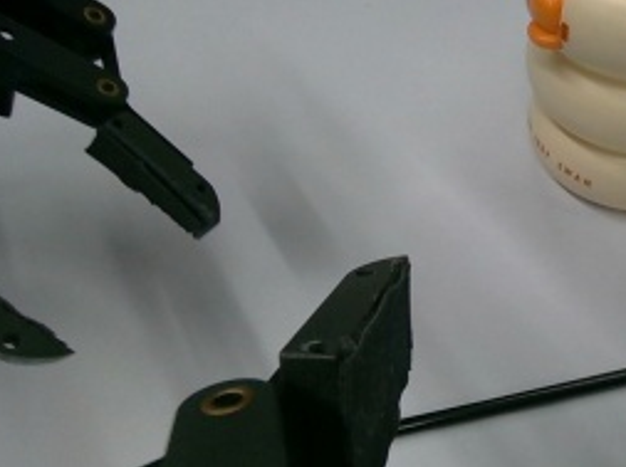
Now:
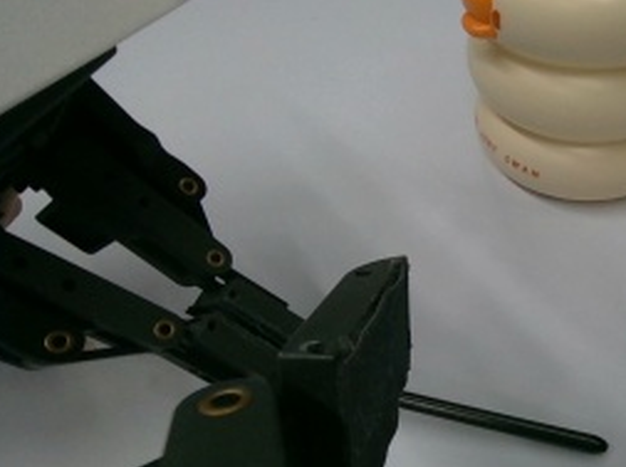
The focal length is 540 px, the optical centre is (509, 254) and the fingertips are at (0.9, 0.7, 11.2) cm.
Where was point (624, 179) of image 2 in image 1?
out of view
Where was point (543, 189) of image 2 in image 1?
[593, 197]
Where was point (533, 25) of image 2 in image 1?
[599, 39]
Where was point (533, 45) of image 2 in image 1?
[597, 58]
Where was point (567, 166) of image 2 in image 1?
[620, 177]
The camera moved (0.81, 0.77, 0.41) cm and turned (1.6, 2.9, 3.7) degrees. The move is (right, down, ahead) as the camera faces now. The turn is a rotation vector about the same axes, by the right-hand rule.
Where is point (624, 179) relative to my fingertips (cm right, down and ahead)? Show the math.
In image 1: out of view, so can't triangulate
Estimated depth ≈ 21.7 cm
Right of the camera = (x − centre x) × depth ÷ focal length = (624 − 509) × 21.7 ÷ 540 = 4.6 cm
Down from the camera = (y − centre y) × depth ÷ focal length = (179 − 254) × 21.7 ÷ 540 = -3.0 cm
Offset = (right, down, depth) − fingertips = (4.6, -3.0, 21.7) − (0.9, 0.7, 11.2) = (3.7, -3.7, 10.5) cm
Between the fingers? no
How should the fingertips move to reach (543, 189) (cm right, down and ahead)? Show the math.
In image 1: (593, 197)
Lens distortion: small
Corrected for the turn = (593, 197) rotated by (-1.6, -2.9, -3.7) degrees = (562, 208)
Shift in x = 562 − 543 = 19 px
Pixels from centre = 562 − 509 = 53 px
Depth = (focal length × move right − pixels from centre × move ahead) ÷ shift = (540 × 0.81 − 53 × 0.41) ÷ 19 = (437.4 − 21.73) ÷ 19 = 415.67 ÷ 19 = 21.9 cm
Right of the camera = (x − centre x) × depth ÷ focal length = (543 − 509) × 21.9 ÷ 540 = 1.4 cm
Down from the camera = (y − centre y) × depth ÷ focal length = (189 − 254) × 21.9 ÷ 540 = -2.6 cm
Offset = (right, down, depth) − fingertips = (1.4, -2.6, 21.9) − (0.9, 0.7, 11.2) = (0.5, -3.3, 10.7) cm
Between the fingers? no
